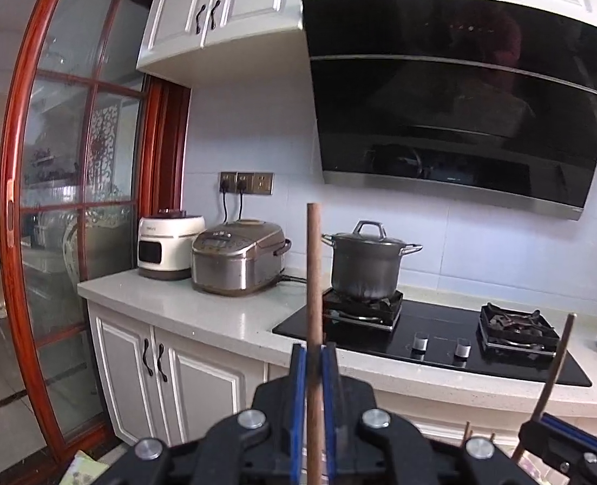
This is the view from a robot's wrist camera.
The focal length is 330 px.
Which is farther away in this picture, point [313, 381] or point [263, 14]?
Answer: point [263, 14]
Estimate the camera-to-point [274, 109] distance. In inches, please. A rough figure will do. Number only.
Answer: 51
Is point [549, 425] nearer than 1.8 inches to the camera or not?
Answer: No
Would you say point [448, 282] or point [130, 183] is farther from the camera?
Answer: point [130, 183]
